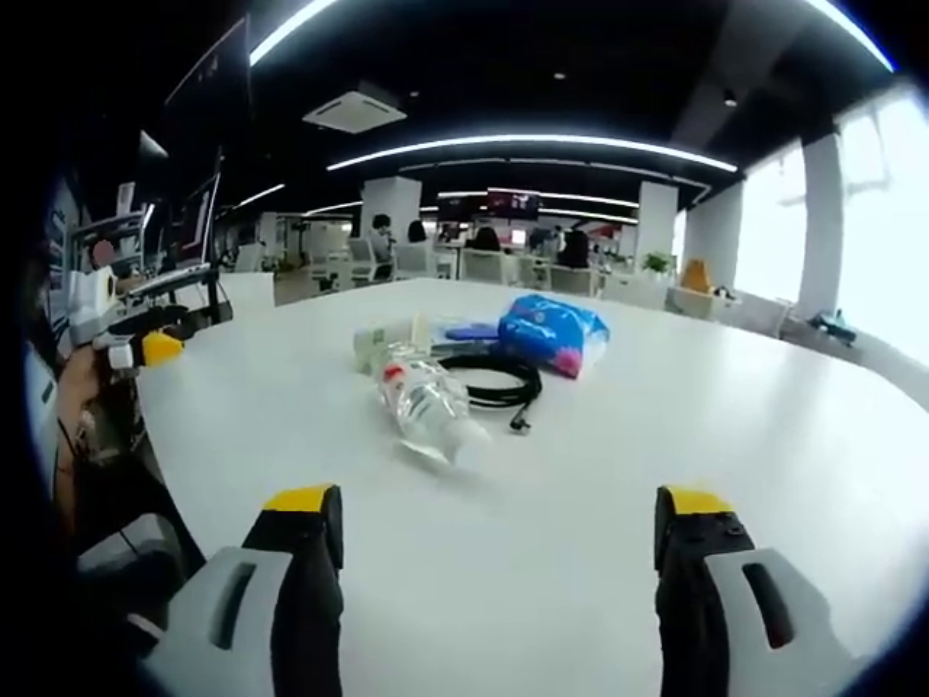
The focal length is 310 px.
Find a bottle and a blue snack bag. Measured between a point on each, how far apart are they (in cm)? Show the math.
Bottle: pixel (427, 402), depth ~ 22.3 cm
Blue snack bag: pixel (559, 334), depth ~ 40.7 cm
Gap in the image plane ~ 15.0 cm
Depth gap = 40.7 - 22.3 = 18.4 cm
Straight-line distance = sqrt(gap in the image plane**2 + depth gap**2) = sqrt(15.0**2 + 18.4**2) = 23.7 cm
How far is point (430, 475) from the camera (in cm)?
21.3
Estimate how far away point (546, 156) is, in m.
4.767
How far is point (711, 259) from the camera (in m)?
4.173
